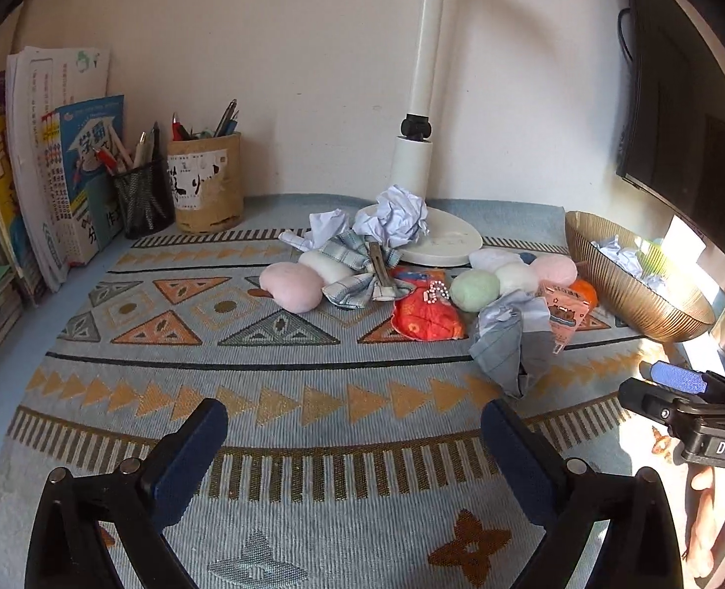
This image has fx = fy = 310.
dist pixel x=331, y=118 to pixel x=177, y=241? [inches] No need to be exact.
10
How do pixel x=331, y=118 and pixel x=576, y=408 compare, which is closer to the camera?
pixel x=576, y=408
Along the viewing direction, how far away is pixel x=477, y=82? [inches] No need to be exact.
13
between pixel x=311, y=490 and pixel x=256, y=102 which is further from camera
pixel x=256, y=102
From the camera, how far is pixel x=264, y=479? [inches] No need to be exact.
5
